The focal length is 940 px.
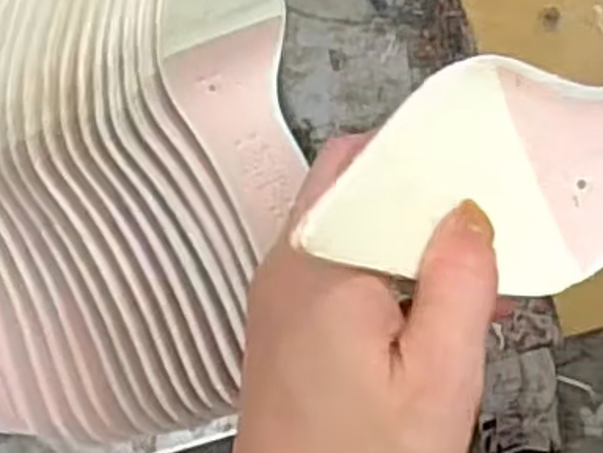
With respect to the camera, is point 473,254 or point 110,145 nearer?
point 473,254

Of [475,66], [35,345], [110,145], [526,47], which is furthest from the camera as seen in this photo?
[35,345]

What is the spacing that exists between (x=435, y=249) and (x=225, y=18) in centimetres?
23.5

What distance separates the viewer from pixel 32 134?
423mm

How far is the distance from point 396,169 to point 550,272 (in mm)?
75

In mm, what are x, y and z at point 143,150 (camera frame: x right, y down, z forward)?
(-68, -34, 422)

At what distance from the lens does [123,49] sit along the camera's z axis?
1.358ft

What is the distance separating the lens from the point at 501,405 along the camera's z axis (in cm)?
109.2

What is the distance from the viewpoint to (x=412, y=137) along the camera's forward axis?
0.250 metres

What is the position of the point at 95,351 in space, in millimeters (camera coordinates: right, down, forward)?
(-95, 58, 454)

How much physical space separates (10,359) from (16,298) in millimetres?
36

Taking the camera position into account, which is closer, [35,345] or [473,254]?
[473,254]

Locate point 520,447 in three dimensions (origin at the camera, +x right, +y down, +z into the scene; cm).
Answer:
(24.9, 25.0, 104.9)

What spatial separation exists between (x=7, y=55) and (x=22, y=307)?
0.388 feet

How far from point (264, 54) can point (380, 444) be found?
0.282 m

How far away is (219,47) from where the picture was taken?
0.443 m

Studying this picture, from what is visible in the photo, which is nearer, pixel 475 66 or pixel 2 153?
pixel 475 66

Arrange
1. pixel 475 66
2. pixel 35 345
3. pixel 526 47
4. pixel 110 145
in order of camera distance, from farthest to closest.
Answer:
1. pixel 35 345
2. pixel 110 145
3. pixel 526 47
4. pixel 475 66

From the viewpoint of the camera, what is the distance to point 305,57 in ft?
1.514

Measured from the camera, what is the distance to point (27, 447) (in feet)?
1.676

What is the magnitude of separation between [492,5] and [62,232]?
8.54 inches

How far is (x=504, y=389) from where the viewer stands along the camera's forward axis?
109.5 centimetres

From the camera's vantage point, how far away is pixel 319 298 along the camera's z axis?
0.222 meters
